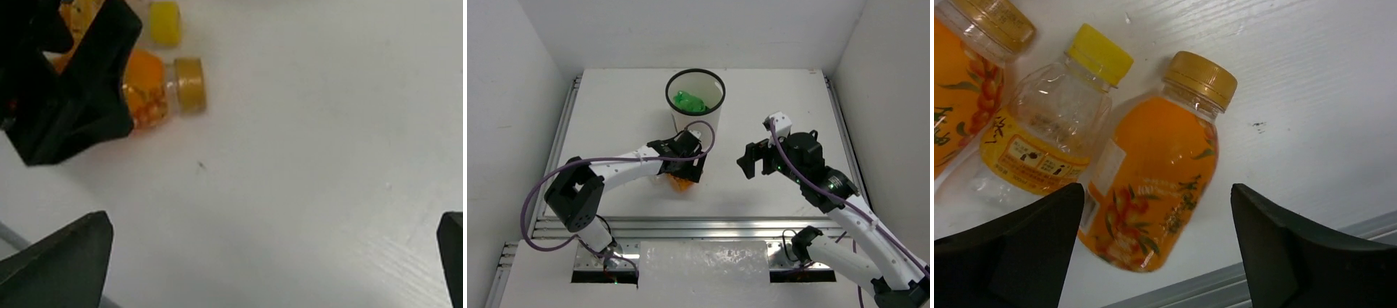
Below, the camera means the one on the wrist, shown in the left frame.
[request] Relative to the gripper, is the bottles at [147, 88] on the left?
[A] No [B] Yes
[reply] B
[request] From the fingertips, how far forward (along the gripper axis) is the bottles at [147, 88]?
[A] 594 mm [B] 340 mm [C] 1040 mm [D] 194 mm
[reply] D
